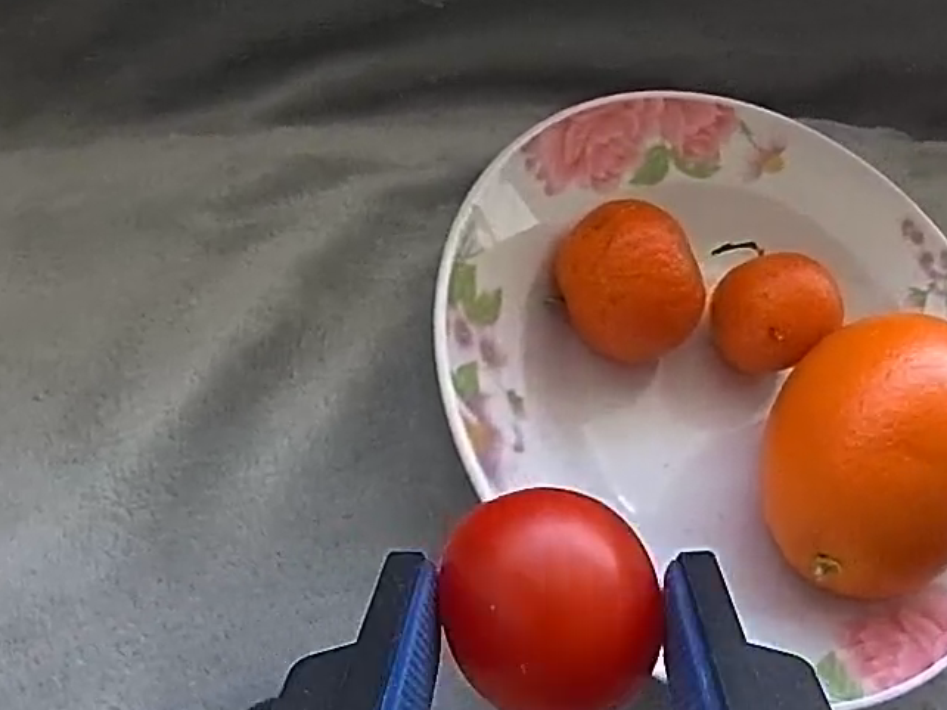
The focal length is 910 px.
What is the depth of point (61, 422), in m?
0.192
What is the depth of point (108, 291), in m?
0.210
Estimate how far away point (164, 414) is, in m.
0.200
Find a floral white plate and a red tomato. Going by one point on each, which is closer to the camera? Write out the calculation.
Floral white plate: pixel (663, 439), depth ≈ 23.7 cm
Red tomato: pixel (549, 592), depth ≈ 10.9 cm
Comparison: 10.9 < 23.7
Closer to the camera: red tomato
